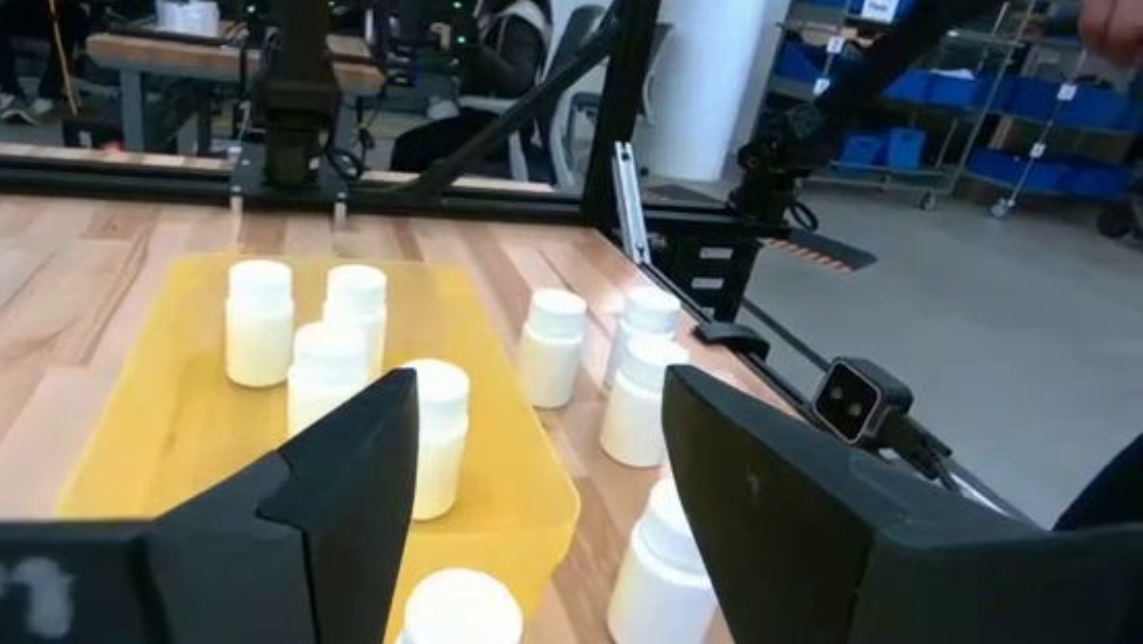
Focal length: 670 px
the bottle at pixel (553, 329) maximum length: 7.8 cm
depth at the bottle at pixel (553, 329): 41.8 cm
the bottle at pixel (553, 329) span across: 3.9 cm
